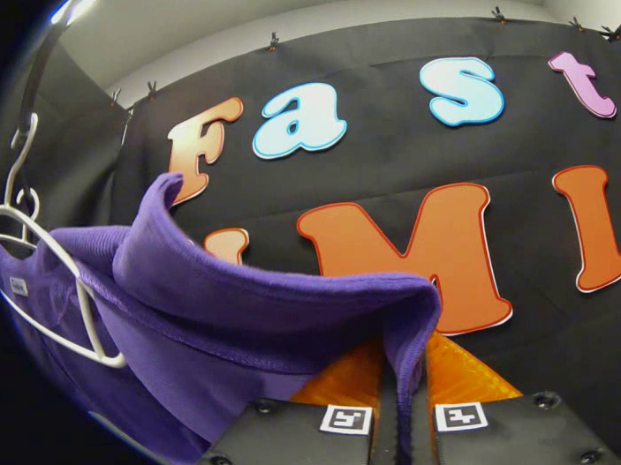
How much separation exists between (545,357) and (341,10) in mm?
2260

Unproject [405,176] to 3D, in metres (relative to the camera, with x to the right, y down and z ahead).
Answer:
(0.179, -0.121, 0.511)

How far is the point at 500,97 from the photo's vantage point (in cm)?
47.7

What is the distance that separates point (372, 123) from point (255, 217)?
34.3cm

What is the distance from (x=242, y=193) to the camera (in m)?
0.638

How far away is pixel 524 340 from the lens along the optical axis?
392mm

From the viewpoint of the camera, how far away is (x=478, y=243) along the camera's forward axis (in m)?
0.443

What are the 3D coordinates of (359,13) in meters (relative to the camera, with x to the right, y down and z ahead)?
(0.179, -1.598, 1.316)

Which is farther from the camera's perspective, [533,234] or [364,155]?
[364,155]

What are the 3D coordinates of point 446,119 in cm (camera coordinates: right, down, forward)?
(27.8, -27.5, 50.7)

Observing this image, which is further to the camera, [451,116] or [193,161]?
[193,161]

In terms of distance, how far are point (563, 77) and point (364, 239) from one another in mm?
757

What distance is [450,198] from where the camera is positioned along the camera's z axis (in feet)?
1.547

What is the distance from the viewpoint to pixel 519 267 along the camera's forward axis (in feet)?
1.357

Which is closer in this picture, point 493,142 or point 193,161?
point 493,142

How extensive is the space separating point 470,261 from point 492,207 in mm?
126

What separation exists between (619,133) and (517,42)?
0.450 meters

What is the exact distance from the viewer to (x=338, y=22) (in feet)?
4.363

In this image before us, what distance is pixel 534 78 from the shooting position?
1.492ft

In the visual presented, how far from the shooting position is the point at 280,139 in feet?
2.104

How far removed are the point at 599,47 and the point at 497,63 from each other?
1.952ft
